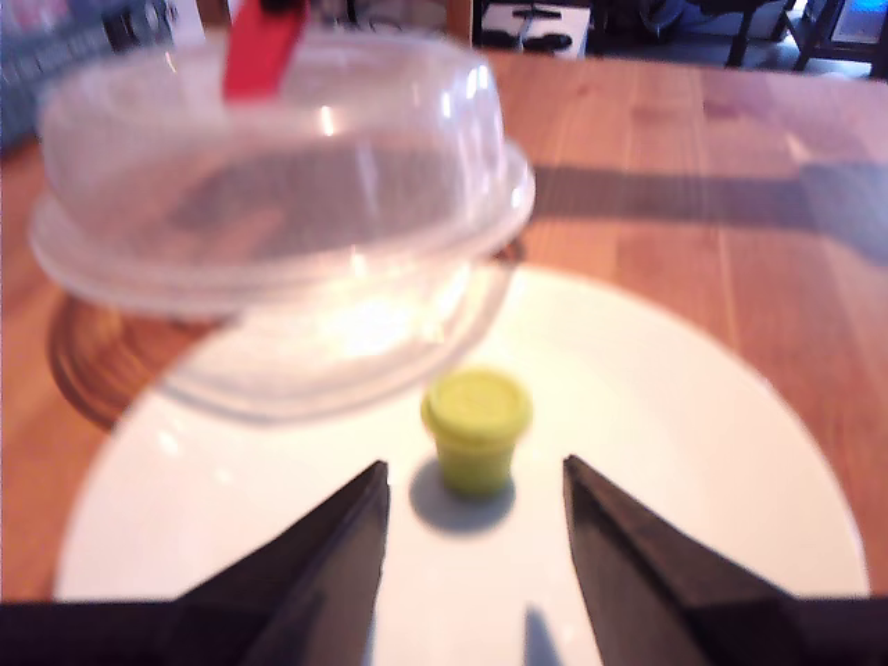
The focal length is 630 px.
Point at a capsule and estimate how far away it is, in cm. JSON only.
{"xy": [476, 429], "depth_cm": 16.5}
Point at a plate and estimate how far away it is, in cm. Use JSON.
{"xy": [668, 443], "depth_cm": 19.8}
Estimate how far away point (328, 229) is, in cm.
20.0
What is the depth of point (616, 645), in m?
0.101
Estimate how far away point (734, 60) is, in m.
2.349
